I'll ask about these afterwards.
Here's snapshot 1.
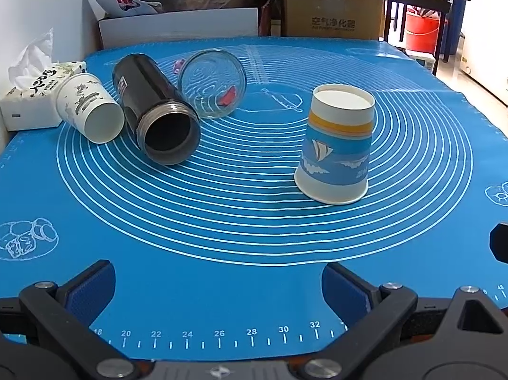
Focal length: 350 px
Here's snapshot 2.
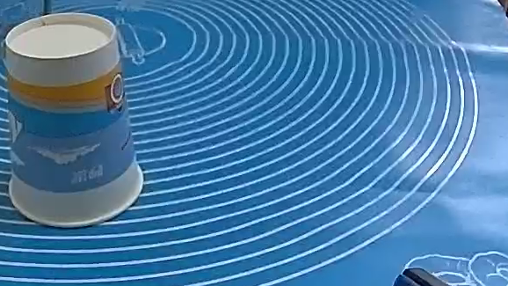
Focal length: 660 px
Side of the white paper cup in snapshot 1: right.
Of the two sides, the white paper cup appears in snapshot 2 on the left.
